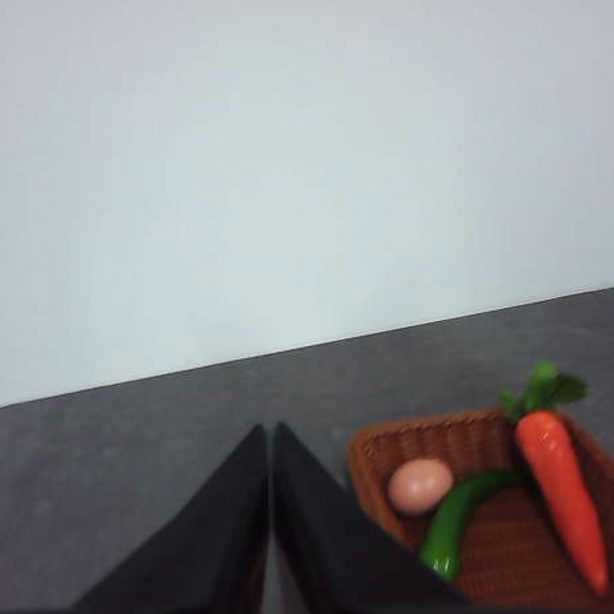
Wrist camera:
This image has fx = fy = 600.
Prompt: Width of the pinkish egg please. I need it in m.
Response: Around 0.054 m

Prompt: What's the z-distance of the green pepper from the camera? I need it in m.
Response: Around 0.442 m

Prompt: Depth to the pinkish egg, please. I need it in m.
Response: Around 0.494 m

